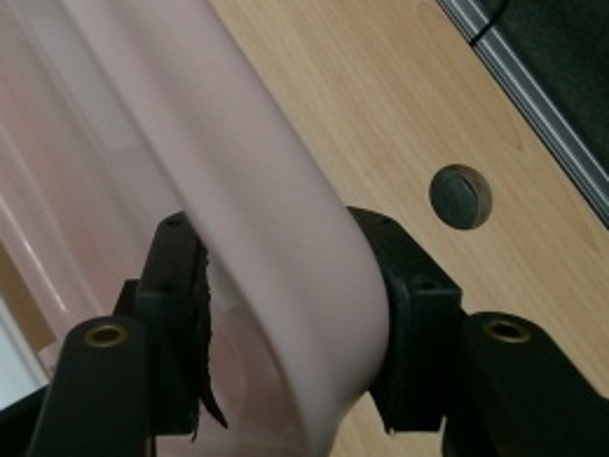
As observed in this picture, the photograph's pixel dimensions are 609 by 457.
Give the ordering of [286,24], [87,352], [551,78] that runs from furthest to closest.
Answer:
[551,78] → [286,24] → [87,352]

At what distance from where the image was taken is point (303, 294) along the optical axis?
7.5 centimetres

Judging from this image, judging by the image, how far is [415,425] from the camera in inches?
3.22

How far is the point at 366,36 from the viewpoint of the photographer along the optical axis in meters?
0.40

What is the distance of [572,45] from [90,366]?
1.50 meters

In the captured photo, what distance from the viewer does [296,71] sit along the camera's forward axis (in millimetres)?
375

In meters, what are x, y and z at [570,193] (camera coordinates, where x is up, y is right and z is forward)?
(0.027, 0.198, 0.416)

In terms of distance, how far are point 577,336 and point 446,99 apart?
195 millimetres

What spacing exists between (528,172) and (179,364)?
0.39 meters

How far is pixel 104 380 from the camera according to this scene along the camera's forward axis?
58mm

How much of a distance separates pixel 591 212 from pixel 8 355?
0.41 meters

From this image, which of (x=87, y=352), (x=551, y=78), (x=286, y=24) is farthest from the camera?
(x=551, y=78)

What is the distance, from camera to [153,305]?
0.07 meters

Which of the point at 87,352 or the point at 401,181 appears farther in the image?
the point at 401,181

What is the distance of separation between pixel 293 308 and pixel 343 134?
31.3 cm

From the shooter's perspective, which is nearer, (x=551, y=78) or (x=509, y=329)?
(x=509, y=329)

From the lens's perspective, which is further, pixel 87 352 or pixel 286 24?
pixel 286 24

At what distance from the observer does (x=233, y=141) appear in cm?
7.6

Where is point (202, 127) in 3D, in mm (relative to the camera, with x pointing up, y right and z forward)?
(15, -15, 74)

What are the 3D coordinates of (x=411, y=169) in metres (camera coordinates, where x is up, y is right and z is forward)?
(0.043, 0.076, 0.384)

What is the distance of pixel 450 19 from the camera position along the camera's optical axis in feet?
1.38

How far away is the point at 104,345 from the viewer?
6.4 centimetres

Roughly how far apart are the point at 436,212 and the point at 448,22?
15.7 centimetres
